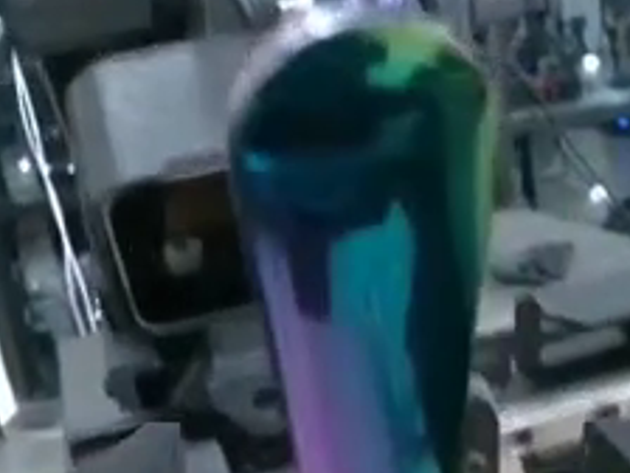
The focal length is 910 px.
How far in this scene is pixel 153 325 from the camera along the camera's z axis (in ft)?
0.604

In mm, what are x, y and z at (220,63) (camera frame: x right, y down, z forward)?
(-18, -33, 177)

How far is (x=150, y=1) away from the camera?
0.216 m

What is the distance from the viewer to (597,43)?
11.969ft

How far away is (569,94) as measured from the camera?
367.0 centimetres

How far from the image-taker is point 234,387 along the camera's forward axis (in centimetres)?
18.8

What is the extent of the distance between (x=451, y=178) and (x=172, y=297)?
0.386 feet

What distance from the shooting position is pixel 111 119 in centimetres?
17.4

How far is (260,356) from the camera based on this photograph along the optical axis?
196mm

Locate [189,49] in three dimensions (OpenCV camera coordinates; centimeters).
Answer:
(-2.4, -3.6, 17.9)

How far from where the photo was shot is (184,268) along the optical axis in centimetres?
18.7

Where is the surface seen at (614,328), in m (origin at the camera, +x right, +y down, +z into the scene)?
(0.064, 0.020, 0.195)

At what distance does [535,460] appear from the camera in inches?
7.96
